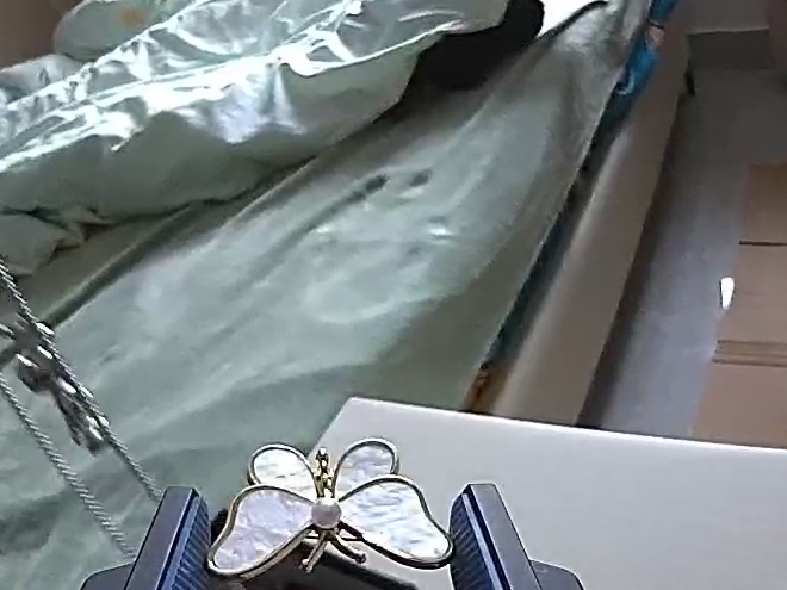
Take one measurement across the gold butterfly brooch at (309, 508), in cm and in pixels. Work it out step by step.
True size ≈ 3.5 cm
Endpoints: (228, 513), (425, 501)
Size in pixels = √((425 − 228)² + (513 − 501)²) = 197 px
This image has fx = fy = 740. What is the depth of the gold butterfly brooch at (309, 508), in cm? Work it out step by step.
Distance from the camera = focal length × true size / size in pixels = 740 × 3.5 / 197 = 13.1 cm
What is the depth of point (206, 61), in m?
1.193
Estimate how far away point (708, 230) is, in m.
1.104
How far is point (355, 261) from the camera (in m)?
0.570
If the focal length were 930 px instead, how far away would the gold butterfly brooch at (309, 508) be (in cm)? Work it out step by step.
Distance from the camera = focal length × true size / size in pixels = 930 × 3.5 / 197 = 16.5 cm
